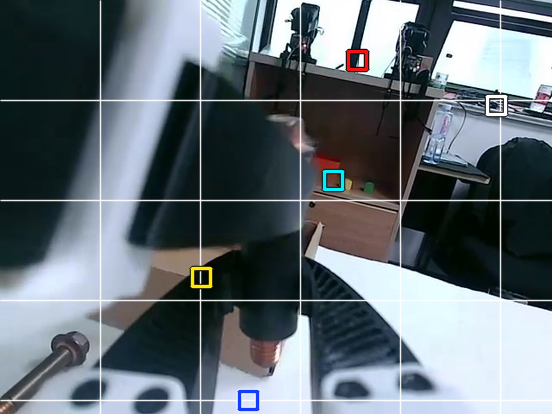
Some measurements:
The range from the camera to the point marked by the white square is 185 centimetres.
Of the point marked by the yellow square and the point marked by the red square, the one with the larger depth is the point marked by the red square.
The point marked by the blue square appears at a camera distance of 22 centimetres.
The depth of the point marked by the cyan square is 129 centimetres.
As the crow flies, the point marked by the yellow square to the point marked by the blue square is 14 centimetres.
